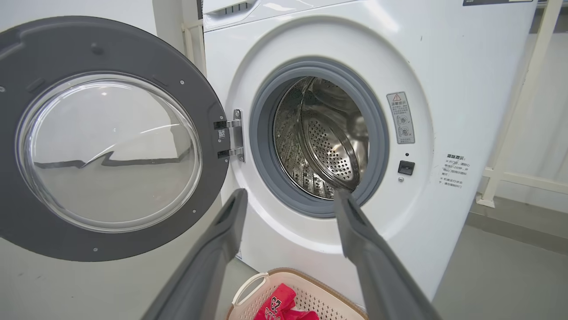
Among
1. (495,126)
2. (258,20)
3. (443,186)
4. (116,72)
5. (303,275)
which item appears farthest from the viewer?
(303,275)

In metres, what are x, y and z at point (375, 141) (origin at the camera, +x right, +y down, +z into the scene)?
(0.164, -0.030, 0.374)

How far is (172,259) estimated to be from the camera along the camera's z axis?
2.549 ft

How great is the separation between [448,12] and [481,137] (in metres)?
0.165

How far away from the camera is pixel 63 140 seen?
0.336 metres

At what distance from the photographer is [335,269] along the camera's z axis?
19.10 inches

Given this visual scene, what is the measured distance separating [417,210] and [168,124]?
0.477 metres

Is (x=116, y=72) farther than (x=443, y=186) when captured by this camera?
Yes

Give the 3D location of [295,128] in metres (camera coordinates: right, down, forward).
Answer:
(0.055, -0.115, 0.825)

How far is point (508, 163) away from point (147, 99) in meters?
1.377

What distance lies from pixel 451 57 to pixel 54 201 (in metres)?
0.640

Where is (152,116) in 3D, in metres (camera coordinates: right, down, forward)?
(-0.241, -0.081, 0.408)

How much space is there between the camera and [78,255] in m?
0.399

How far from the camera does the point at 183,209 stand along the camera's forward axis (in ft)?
1.683

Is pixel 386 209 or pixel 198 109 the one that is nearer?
pixel 386 209

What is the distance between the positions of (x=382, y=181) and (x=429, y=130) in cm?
11.6

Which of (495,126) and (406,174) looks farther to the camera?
(406,174)

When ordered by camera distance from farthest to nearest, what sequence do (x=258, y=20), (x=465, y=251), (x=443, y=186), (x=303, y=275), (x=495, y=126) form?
(x=465, y=251) → (x=303, y=275) → (x=258, y=20) → (x=443, y=186) → (x=495, y=126)

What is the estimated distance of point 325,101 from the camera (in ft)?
2.406

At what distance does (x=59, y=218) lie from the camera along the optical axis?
0.363m

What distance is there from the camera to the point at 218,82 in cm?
55.6

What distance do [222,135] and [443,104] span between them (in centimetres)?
44.5

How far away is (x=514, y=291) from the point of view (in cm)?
61.8
